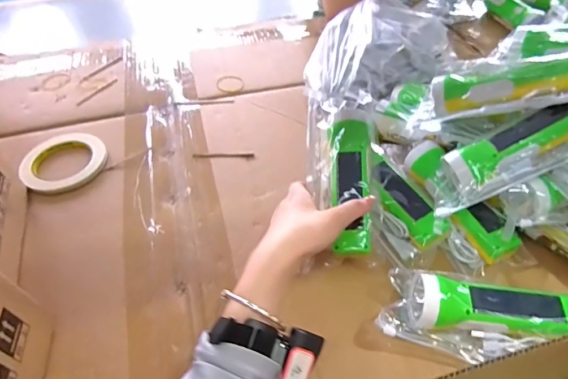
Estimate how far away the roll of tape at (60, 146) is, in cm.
57.6
